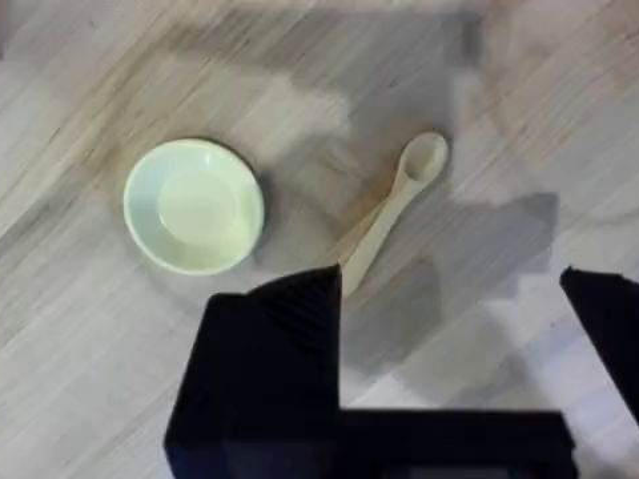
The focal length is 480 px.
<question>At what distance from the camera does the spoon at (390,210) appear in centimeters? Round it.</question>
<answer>29 cm</answer>
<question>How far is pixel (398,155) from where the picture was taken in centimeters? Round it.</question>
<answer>28 cm</answer>
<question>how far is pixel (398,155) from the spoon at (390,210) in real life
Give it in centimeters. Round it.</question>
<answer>3 cm</answer>
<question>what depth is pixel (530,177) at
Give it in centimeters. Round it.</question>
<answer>29 cm</answer>
